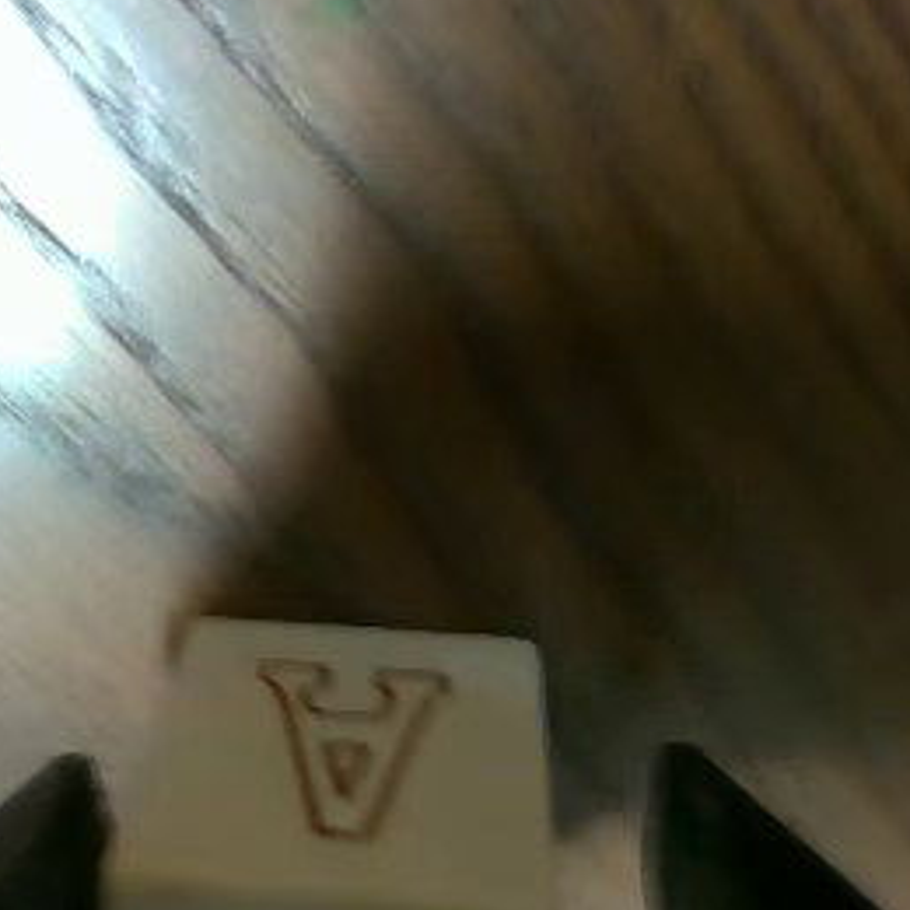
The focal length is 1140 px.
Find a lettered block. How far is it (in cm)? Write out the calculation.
Location: (334, 859)
Edges: (117, 841), (551, 841)
Size in the image = 551 - 117 = 434 px
Real size ≈ 2.9 cm
Distance = focal length × real size / size in the image = 1140 × 2.9 / 434 = 7.6 cm
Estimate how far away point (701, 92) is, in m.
0.08
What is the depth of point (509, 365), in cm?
8.7
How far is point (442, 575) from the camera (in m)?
0.10
